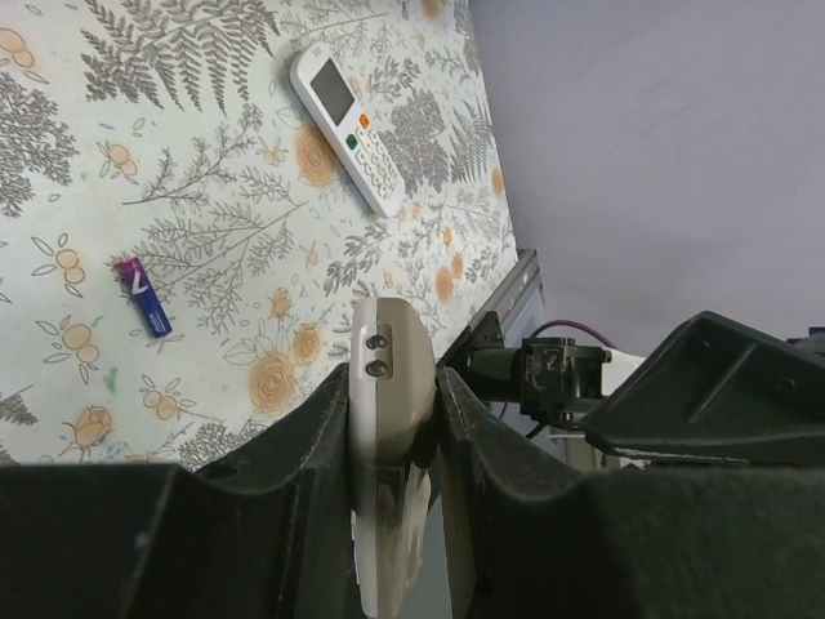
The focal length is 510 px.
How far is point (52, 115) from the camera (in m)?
0.23
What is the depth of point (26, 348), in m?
0.22
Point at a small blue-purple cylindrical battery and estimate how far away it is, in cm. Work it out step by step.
Location: (130, 270)
Edges: (126, 261), (164, 336)
Size in the image = sqrt((164 - 126)^2 + (336 - 261)^2) = 84 px
Real size ≈ 4.2 cm
Depth = focal length * real size / size in the image = 510 * 4.2 / 84 = 25.5 cm
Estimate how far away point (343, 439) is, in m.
0.11
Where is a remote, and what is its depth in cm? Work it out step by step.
Location: (319, 83)
Edges: (302, 52), (395, 213)
Size in the image = sqrt((395 - 302)^2 + (213 - 52)^2) = 186 px
Real size ≈ 14.2 cm
Depth = focal length * real size / size in the image = 510 * 14.2 / 186 = 38.9 cm
